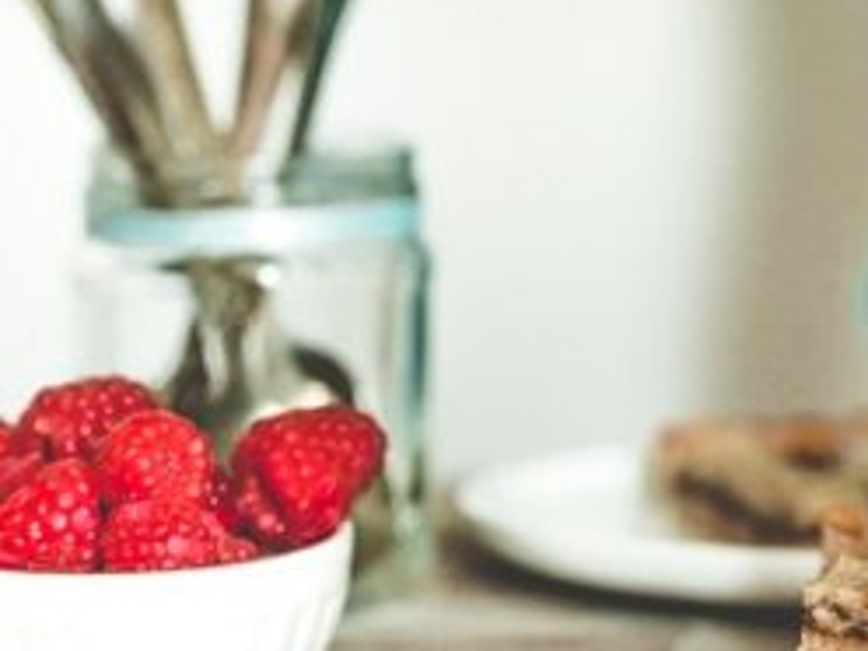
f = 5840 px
Question: The glass jar width? [m] Just the number.
Answer: 0.08

Question: Estimate depth: the glass jar. [m] Just the number.
Answer: 1.35

Question: Could you work out the distance between the metal spoon seen at x=264, y=148 and the plate with tart slice seen at x=729, y=502? [m] Just the number.
Answer: 0.16

Question: Please give distance of the glass jar seen at x=278, y=316 from the white plate seen at x=645, y=537. [m] Just the number.
Answer: 0.11

